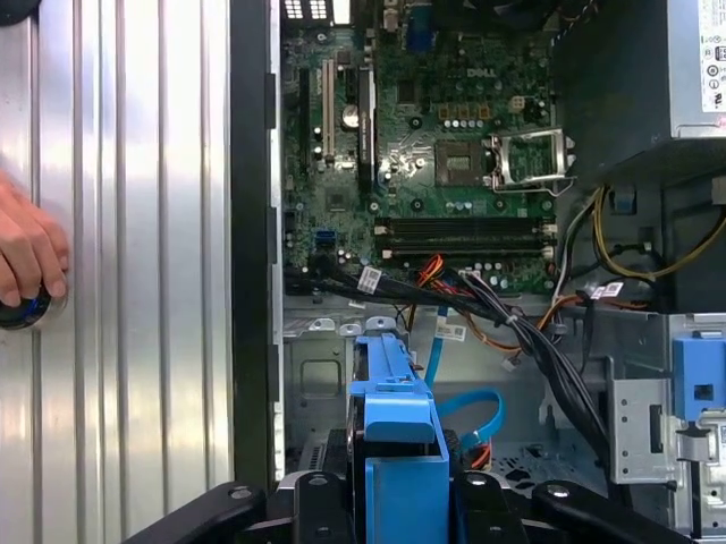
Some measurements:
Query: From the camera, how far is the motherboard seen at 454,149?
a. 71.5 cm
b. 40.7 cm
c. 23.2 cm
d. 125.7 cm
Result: b.
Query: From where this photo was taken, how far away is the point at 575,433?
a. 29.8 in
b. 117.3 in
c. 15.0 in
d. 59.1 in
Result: c.
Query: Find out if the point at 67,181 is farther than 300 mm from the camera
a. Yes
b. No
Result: a.
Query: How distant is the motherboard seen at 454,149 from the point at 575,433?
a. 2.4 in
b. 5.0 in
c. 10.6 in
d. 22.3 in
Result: c.
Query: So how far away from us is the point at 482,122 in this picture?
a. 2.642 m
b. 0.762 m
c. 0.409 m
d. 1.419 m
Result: c.
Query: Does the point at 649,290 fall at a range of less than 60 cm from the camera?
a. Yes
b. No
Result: a.
